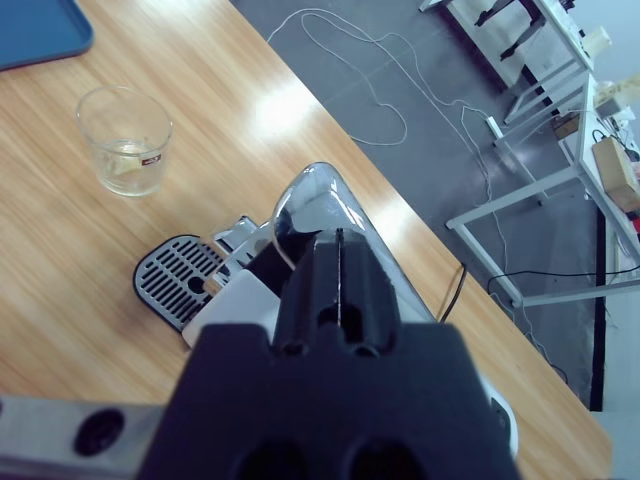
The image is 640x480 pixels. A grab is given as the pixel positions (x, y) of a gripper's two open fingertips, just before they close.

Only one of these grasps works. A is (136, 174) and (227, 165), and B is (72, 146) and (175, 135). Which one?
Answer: B

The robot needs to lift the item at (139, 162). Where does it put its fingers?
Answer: [[66, 131], [178, 142]]

